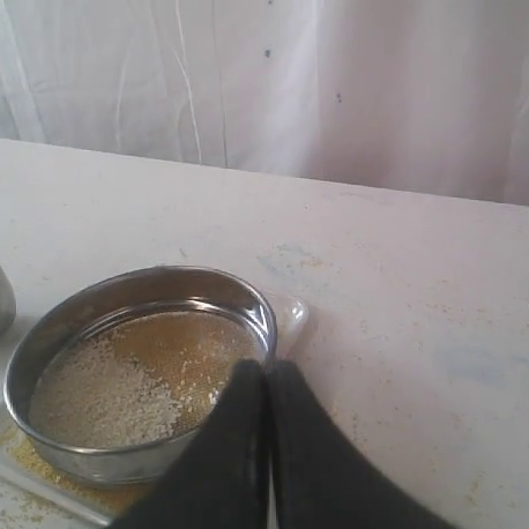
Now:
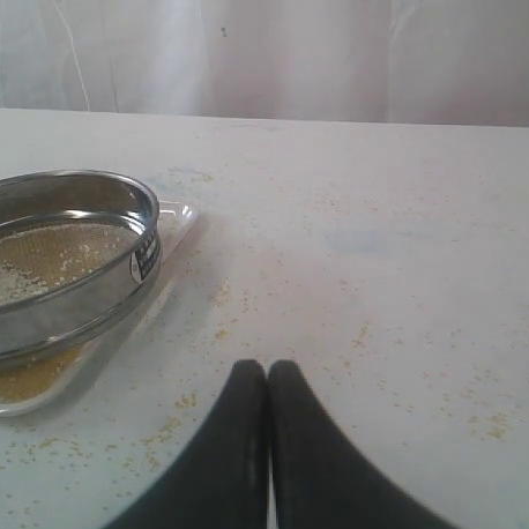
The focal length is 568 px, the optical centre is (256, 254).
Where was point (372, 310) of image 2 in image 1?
[485, 458]
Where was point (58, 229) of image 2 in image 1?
[177, 316]
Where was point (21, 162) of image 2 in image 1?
[141, 226]
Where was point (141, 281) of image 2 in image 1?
hidden
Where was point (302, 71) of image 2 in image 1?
[416, 138]
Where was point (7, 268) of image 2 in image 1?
[134, 363]
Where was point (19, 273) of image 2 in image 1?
[144, 370]
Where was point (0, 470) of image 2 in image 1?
out of view
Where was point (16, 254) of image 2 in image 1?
[141, 346]
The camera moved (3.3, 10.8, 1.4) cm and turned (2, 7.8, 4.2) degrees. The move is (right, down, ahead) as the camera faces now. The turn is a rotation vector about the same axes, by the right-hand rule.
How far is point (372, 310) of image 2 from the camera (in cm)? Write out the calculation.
Match in image 1: (485, 458)
Lens distortion: small
Corrected for the turn = (485, 458) rotated by (-2, -7.8, -4.2) degrees = (416, 457)
Disparity in y = 457 − 310 = 147 px
Pixels from centre = 457 − 254 = 203 px
Depth = (focal length × move down − pixels from centre × move ahead) / disparity = (568 × 10.8 − 203 × 1.4) / 147 = (6134.4 − 284.2) / 147 = 5850.2 / 147 = 39.8 cm
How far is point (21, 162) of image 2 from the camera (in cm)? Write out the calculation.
Match in image 1: (141, 226)
Lens distortion: small
Corrected for the turn = (141, 226) rotated by (-2, -7.8, -4.2) degrees = (57, 257)
Disparity in y = 257 − 162 = 95 px
Pixels from centre = 257 − 254 = 3 px
Depth = (focal length × move down − pixels from centre × move ahead) / disparity = (568 × 10.8 − 3 × 1.4) / 95 = (6134.4 − 4.2) / 95 = 6130.2 / 95 = 64.5 cm
